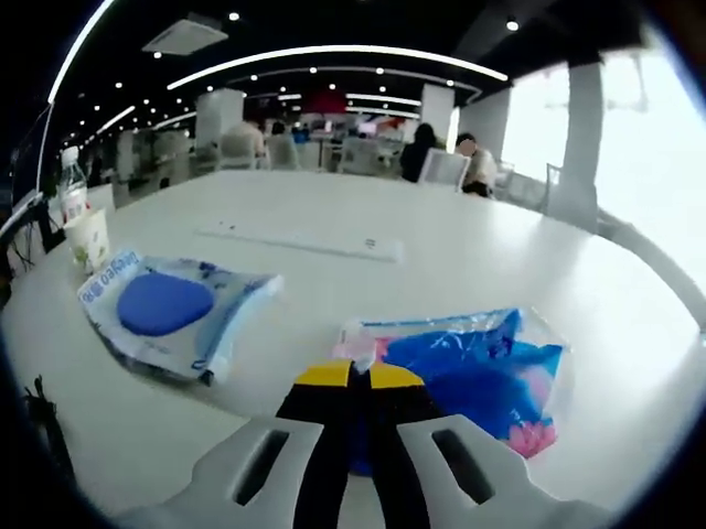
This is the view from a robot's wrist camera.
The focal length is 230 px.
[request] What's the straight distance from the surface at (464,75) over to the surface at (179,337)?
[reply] 5.29m.
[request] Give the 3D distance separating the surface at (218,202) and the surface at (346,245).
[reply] 0.33m.
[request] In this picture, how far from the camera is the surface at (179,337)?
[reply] 0.12m.
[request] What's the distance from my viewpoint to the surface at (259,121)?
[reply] 2.53m.
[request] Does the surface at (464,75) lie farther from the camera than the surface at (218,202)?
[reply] Yes.
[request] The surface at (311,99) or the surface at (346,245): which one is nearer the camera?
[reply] The surface at (346,245).
